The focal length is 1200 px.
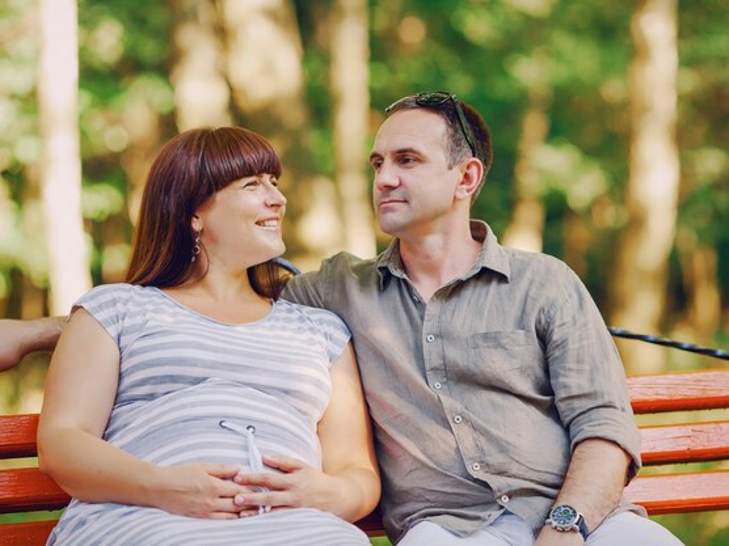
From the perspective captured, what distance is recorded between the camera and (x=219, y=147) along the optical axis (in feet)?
10.9

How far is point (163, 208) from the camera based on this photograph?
3350mm

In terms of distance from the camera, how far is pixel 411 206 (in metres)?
3.40

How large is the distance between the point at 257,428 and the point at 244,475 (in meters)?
0.20

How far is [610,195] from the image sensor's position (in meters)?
19.3

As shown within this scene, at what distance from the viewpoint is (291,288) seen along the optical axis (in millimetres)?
3570

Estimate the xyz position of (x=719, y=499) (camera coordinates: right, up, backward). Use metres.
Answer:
(1.05, -0.67, -3.55)

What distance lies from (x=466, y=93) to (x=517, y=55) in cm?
84

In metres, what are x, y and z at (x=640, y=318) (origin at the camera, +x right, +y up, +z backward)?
(2.87, -0.48, -12.42)

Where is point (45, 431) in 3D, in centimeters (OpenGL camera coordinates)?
(-79, -39, -296)

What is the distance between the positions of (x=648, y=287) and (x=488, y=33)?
171 inches

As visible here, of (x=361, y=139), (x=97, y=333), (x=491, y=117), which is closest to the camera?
(x=97, y=333)

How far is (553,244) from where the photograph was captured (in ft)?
75.3

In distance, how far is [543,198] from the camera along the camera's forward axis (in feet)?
59.5

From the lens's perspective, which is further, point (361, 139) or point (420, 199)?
point (361, 139)

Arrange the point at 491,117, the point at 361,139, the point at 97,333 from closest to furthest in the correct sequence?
1. the point at 97,333
2. the point at 361,139
3. the point at 491,117

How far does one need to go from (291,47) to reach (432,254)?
483cm

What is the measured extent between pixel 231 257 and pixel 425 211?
0.56 meters

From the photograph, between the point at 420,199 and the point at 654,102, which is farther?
the point at 654,102

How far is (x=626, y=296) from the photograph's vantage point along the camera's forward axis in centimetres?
1255

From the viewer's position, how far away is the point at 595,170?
15.7 m

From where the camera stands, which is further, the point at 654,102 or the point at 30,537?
the point at 654,102

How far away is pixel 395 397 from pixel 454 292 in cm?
35
